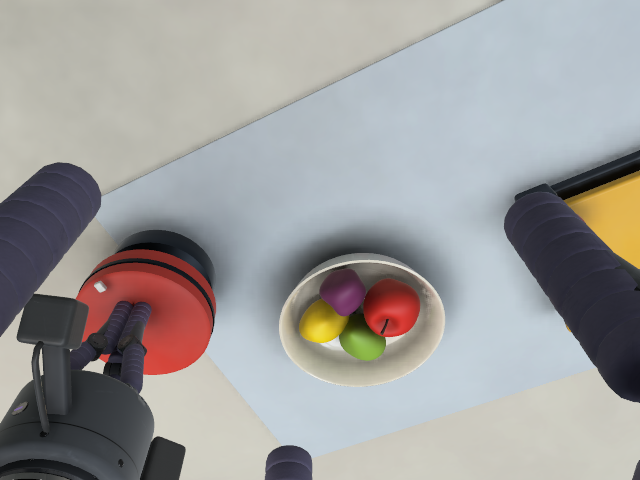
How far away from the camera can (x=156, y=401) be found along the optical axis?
0.581 metres

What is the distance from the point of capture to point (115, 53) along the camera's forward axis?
38.5 centimetres

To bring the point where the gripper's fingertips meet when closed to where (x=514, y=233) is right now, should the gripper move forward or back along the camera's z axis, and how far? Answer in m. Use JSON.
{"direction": "back", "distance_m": 0.020}

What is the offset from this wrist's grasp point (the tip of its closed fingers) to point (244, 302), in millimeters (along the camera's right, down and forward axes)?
(-68, 44, 377)

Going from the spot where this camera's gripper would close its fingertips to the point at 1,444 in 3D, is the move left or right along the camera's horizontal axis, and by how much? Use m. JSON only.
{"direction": "left", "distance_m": 0.155}

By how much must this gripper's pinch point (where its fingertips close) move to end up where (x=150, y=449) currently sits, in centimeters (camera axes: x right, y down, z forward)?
(-9.8, 11.1, 18.8)

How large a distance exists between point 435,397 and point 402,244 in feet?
0.687

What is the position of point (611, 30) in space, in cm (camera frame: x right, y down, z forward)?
(21.3, -15.3, 38.0)

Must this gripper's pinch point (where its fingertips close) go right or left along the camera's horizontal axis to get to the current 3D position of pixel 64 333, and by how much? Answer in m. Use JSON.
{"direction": "left", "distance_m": 0.117}

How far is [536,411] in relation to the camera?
0.601 metres

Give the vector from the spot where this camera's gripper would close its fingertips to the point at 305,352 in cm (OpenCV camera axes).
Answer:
(-0.9, 9.2, 37.5)

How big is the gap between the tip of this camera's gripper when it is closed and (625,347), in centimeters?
7.3

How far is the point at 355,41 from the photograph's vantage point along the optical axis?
1.259 ft

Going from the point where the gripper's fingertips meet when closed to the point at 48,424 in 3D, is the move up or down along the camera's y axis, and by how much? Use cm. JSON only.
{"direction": "down", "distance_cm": 7.6}

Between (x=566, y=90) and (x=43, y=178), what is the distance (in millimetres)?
403

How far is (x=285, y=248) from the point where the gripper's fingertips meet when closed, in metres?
0.346

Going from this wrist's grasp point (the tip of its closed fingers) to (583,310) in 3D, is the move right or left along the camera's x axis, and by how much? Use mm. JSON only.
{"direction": "right", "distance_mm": 47}

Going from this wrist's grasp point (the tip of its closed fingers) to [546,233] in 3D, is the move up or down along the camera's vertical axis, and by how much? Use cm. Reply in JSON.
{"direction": "up", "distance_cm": 1.8}

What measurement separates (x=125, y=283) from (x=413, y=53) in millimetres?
277

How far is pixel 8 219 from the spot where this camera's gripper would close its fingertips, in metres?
0.066
